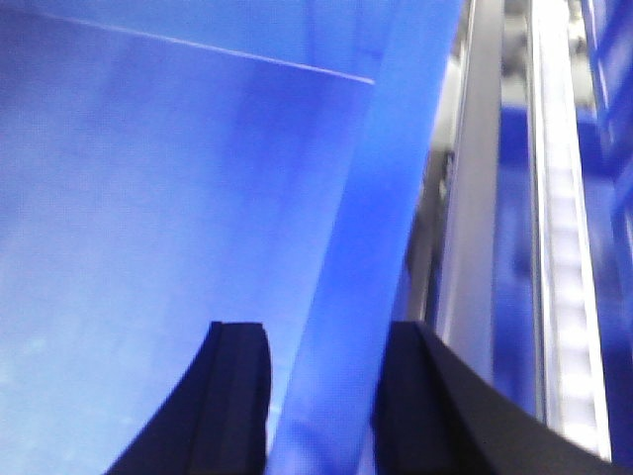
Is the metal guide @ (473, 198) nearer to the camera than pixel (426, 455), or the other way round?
Pixel (426, 455)

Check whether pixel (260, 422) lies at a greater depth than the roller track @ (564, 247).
No

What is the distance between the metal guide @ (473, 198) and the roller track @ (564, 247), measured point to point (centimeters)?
About 9.4 cm

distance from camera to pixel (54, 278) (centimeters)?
About 25.7 cm

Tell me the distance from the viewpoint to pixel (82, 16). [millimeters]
About 350 mm

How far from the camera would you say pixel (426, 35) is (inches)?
About 7.2 in

